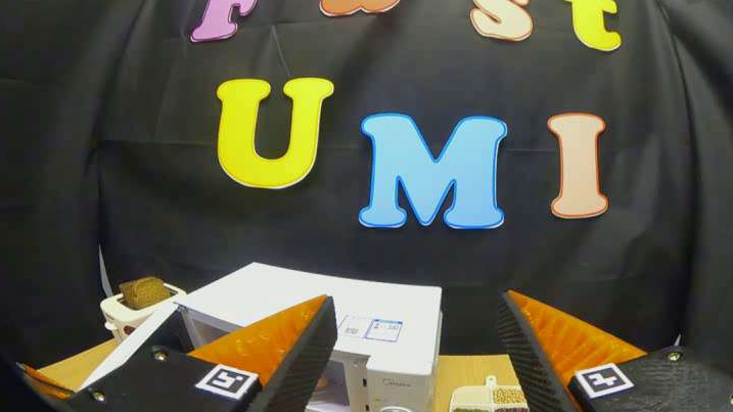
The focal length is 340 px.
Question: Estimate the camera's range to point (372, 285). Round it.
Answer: approximately 62 cm

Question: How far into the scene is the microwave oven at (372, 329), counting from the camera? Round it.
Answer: approximately 45 cm

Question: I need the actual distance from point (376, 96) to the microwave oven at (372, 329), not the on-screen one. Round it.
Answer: approximately 59 cm

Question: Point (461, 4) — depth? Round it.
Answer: approximately 70 cm

